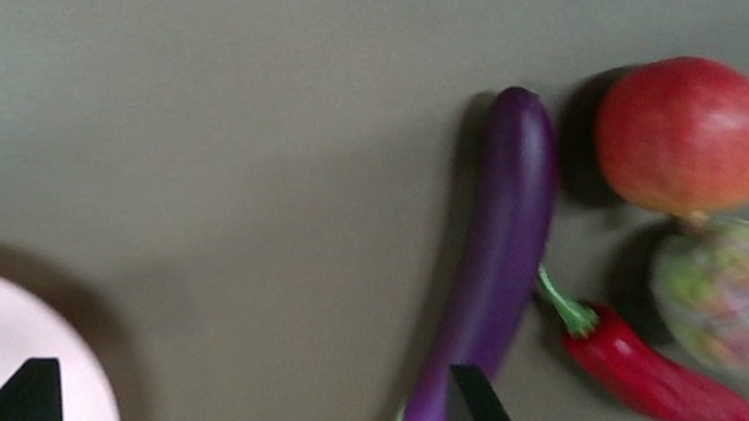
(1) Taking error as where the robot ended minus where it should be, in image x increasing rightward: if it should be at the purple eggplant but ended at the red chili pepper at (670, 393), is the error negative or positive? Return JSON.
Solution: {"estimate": "positive"}
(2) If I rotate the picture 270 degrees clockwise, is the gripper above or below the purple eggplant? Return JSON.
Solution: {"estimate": "below"}
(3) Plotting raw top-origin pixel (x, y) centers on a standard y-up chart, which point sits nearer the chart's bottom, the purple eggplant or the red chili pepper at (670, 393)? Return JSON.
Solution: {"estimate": "the purple eggplant"}
